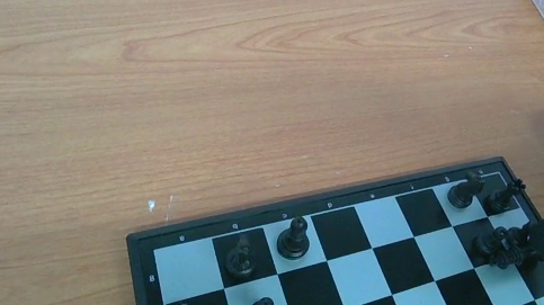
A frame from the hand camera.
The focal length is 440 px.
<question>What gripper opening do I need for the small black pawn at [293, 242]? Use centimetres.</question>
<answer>1.8</answer>
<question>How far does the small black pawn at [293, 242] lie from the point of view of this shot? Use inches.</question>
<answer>10.2</answer>
